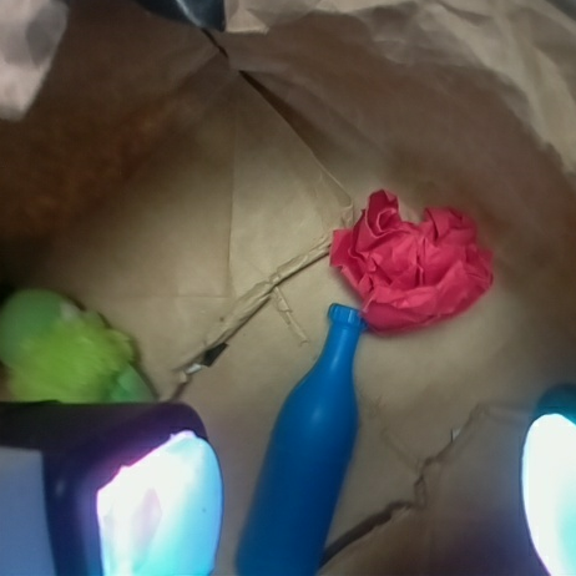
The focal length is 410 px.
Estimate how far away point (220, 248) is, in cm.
18.5
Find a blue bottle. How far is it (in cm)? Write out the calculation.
Position in the image: (309, 451)
Endpoints: (272, 434), (350, 457)
Size in pixels = √((350 - 272)² + (457 - 434)²) = 81 px
True size ≈ 3.1 cm
Distance from the camera = focal length × true size / size in pixels = 410 × 3.1 / 81 = 15.7 cm
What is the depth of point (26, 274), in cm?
19.0
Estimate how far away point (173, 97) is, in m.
0.186
